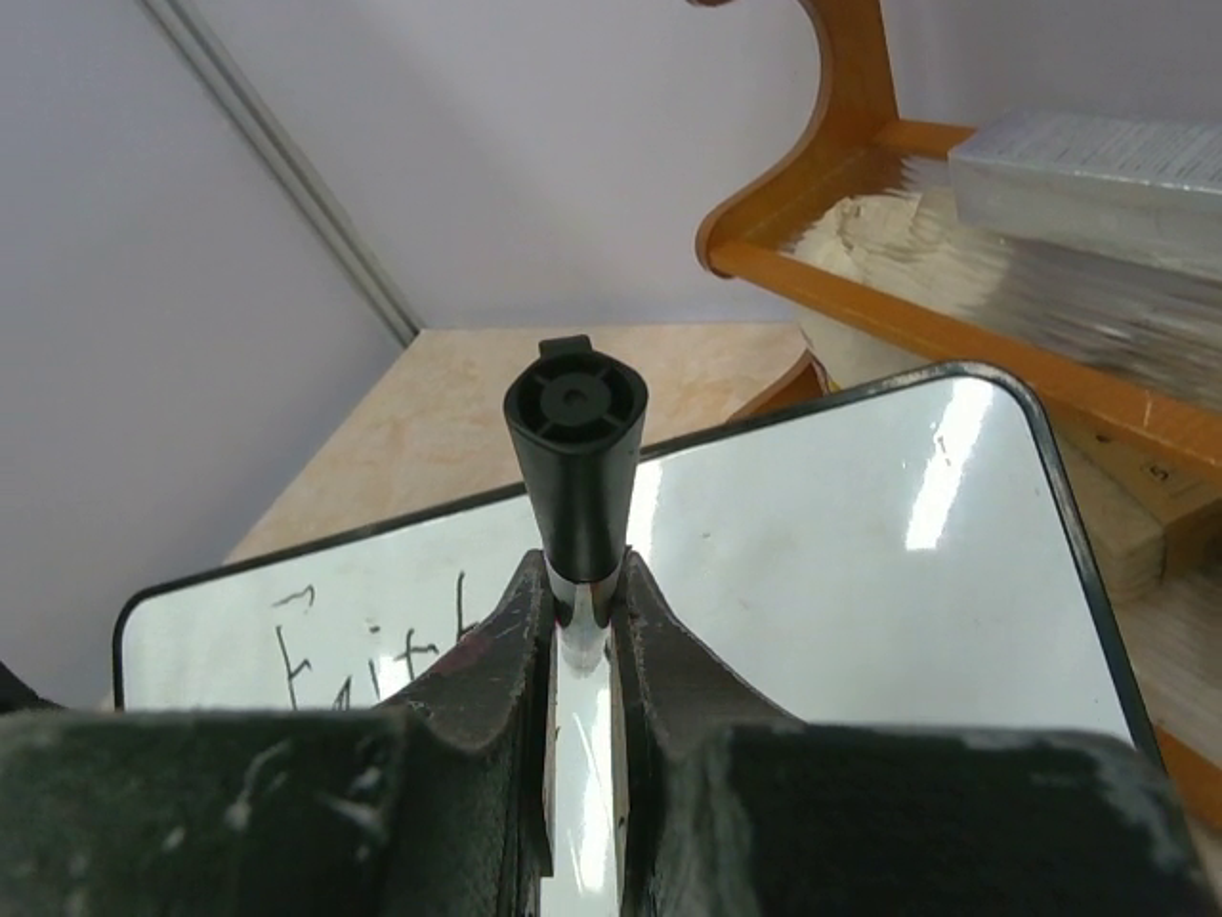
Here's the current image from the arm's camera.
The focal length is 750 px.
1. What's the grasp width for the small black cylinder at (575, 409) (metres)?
0.013 m
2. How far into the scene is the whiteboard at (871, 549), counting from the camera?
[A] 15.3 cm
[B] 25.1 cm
[B]
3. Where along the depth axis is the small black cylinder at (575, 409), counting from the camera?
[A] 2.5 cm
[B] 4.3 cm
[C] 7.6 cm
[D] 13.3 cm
[C]
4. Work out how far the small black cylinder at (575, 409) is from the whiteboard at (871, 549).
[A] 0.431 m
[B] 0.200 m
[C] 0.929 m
[B]
